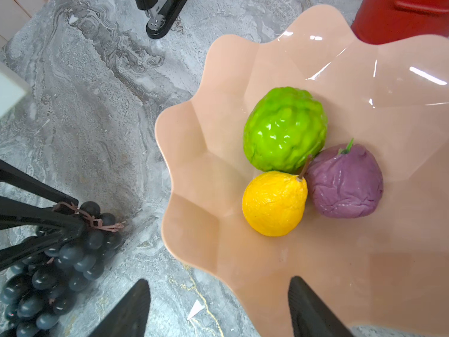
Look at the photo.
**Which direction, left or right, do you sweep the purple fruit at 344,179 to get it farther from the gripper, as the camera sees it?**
right

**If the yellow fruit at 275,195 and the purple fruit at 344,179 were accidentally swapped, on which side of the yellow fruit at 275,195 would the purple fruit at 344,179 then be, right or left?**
left

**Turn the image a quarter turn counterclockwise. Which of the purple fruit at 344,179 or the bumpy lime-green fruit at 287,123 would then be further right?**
the purple fruit

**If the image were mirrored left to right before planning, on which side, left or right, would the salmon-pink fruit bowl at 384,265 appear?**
left

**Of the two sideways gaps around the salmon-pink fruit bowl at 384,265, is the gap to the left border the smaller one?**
no

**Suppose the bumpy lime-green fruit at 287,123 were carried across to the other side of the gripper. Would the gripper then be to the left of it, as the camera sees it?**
no

